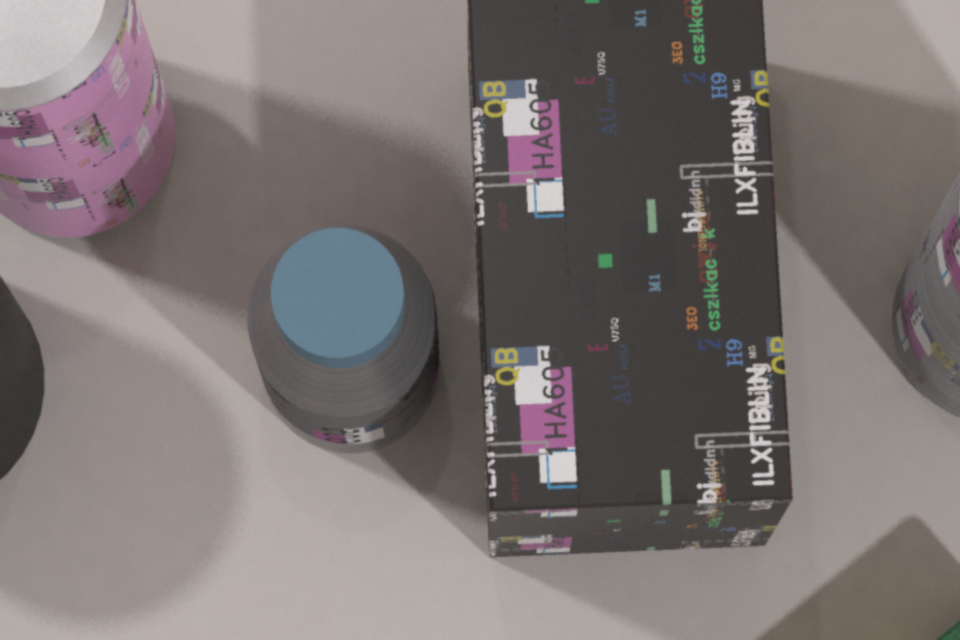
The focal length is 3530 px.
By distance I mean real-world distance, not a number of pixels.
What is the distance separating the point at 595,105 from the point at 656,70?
0.016 m

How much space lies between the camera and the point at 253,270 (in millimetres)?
890

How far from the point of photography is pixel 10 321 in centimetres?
82.1

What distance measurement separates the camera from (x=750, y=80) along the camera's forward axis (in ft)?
2.680

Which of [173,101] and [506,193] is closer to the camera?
[506,193]

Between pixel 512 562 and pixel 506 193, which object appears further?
pixel 512 562

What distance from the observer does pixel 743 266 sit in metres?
0.808

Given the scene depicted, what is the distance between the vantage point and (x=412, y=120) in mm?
898

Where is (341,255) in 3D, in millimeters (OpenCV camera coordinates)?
(-31, -15, 798)

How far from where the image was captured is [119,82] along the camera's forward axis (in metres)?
0.791

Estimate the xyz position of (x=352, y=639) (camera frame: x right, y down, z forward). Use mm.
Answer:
(-32, 79, 872)

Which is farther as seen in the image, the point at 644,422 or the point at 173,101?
the point at 173,101

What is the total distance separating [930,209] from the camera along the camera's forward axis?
893mm

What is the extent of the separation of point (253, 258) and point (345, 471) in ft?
0.195

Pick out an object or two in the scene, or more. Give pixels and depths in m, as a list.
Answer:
- bottle [345, 337]: 0.795 m

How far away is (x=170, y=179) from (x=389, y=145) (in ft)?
0.184

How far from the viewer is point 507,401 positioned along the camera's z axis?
0.802 m
